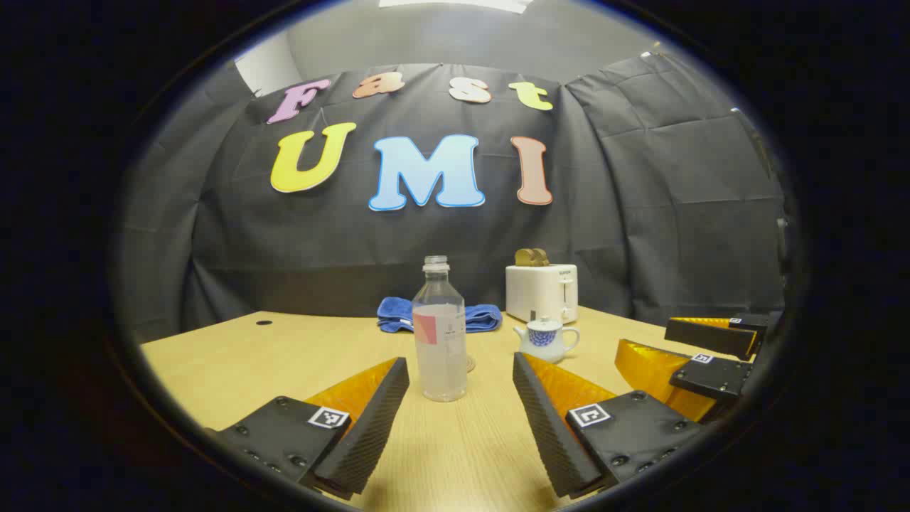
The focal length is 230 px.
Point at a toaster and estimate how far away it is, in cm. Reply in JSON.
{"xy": [542, 286], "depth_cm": 53.4}
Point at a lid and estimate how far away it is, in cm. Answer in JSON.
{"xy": [542, 324], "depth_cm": 34.5}
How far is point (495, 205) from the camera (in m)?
0.718
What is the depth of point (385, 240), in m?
0.681
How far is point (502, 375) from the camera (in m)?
0.318
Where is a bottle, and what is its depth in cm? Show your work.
Position in the image: (437, 313)
Edge pixels: (414, 330), (465, 327)
Size in pixels = √((465 − 414)² + (330 − 327)²) = 51 px
Physical size ≈ 5.9 cm
Depth = focal length × physical size / size in pixels = 230 × 5.9 / 51 = 26.6 cm
